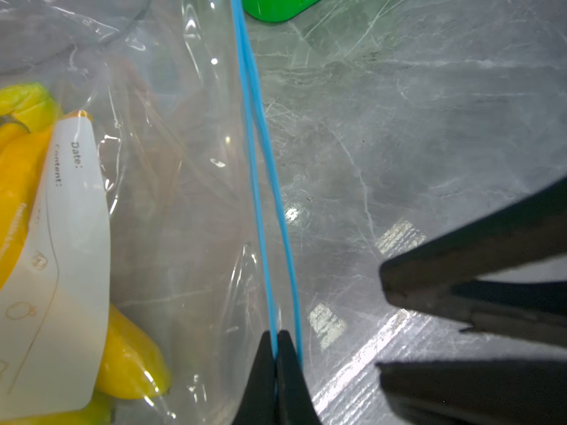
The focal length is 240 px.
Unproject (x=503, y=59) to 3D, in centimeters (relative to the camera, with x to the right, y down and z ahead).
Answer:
(19.2, -12.5, 21.0)

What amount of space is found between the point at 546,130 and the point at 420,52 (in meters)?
0.117

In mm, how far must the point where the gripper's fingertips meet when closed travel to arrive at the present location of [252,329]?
69

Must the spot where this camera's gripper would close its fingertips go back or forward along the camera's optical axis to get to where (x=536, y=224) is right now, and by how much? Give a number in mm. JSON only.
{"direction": "back", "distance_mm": 46}

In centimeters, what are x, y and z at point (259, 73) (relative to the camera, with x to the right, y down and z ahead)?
(-2.1, -11.0, 19.9)

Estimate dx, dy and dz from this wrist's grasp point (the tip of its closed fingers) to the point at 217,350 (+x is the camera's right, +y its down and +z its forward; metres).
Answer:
(-0.041, 0.035, 0.059)

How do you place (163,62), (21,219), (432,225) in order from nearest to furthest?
1. (21,219)
2. (432,225)
3. (163,62)

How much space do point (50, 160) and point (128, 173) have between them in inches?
1.89

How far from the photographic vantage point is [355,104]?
0.196 m

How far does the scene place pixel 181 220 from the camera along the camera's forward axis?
0.172 m

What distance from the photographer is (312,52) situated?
205mm

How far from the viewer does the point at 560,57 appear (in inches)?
8.37

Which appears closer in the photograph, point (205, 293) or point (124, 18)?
point (205, 293)

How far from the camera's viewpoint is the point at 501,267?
5.6cm

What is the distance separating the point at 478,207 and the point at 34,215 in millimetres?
288

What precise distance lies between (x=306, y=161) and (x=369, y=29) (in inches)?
5.29

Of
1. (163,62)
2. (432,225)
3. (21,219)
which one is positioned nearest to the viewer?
(21,219)

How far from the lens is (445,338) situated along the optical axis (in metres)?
0.162

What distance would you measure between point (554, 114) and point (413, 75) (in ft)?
0.386

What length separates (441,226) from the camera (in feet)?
0.583

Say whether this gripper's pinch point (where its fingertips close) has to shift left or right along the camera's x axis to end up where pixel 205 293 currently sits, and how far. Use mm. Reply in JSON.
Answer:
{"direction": "left", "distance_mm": 51}

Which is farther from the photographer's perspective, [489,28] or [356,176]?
[489,28]

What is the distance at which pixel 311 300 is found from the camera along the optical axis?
164 millimetres

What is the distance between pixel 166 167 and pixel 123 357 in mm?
118

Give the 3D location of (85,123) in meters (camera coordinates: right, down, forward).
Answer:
(-0.122, -0.051, 0.143)

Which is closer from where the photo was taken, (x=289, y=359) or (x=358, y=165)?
(x=289, y=359)

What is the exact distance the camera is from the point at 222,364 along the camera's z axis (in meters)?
0.154
